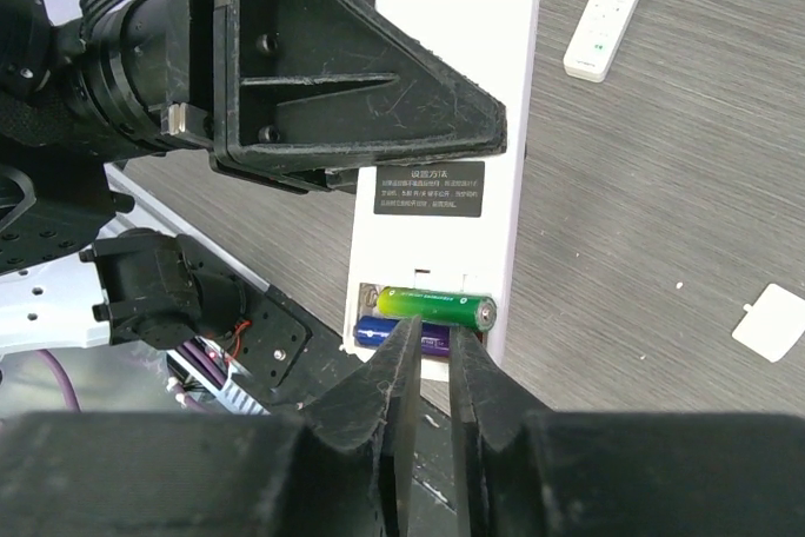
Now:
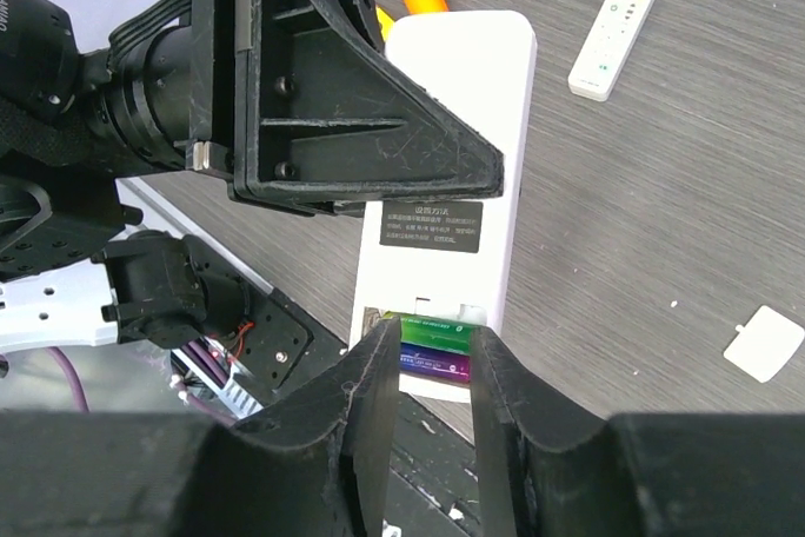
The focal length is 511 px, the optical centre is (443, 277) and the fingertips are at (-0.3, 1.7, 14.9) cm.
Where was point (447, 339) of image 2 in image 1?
[450, 312]
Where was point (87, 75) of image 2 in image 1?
[61, 48]
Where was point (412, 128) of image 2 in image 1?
[405, 83]
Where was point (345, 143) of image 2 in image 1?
[333, 103]
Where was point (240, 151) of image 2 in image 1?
[220, 114]
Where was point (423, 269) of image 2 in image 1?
[421, 237]
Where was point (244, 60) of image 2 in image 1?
[222, 16]
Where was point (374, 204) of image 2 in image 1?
[367, 170]
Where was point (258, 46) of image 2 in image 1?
[237, 0]
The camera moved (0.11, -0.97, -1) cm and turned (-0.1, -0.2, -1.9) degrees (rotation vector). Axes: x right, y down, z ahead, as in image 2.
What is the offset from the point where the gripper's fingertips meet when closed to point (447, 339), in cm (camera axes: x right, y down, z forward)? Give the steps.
In image 1: (450, 312)
Lens distortion: small
With the camera's turn undone = (450, 312) rotated by (0.1, 0.2, 1.9) degrees = (451, 311)
Shift in y = 311 - 339 = -28 px
Pixels from centre = 311 - 277 = 34 px
Depth = (focal length × move down - pixels from centre × move ahead) / shift = (511 × (-0.97) - 34 × (-1)) / (-28) = (-495.67 - (-34)) / (-28) = -461.67 / (-28) = 16.5 cm
Right of the camera = (x - centre x) × depth / focal length = (447 - 443) × 16.5 / 511 = 0.1 cm
Down from the camera = (y - centre y) × depth / focal length = (339 - 277) × 16.5 / 511 = 2.0 cm
From the fingertips = (right, down, depth) - fingertips = (0.1, 2.0, 16.5) - (-0.3, 1.7, 14.9) = (0.4, 0.3, 1.6) cm
If I closed now, would that point be between the fingertips? maybe
